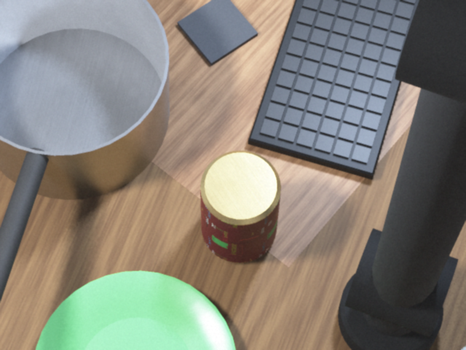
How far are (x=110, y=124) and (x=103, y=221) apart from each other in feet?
0.34

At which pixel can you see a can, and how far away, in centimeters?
(239, 205), 130.4 centimeters

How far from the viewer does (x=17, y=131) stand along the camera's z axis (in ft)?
4.75

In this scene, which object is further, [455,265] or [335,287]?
[335,287]

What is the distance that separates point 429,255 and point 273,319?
0.33m

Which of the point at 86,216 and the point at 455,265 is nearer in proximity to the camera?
the point at 455,265

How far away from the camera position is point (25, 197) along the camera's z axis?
1291 mm

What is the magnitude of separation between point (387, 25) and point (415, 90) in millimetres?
74

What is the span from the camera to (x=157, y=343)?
1362 millimetres

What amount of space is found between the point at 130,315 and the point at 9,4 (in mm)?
328

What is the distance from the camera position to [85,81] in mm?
1470

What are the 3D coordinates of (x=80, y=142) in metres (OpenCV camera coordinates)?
(-0.153, -0.033, 1.443)

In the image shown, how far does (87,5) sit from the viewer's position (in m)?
1.45

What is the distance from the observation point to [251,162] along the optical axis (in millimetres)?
1321

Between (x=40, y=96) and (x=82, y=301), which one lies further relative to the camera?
(x=40, y=96)

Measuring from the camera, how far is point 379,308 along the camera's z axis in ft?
4.12

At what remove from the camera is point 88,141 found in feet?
4.74

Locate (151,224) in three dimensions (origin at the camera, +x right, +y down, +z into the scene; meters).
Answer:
(-0.081, 0.048, 1.414)
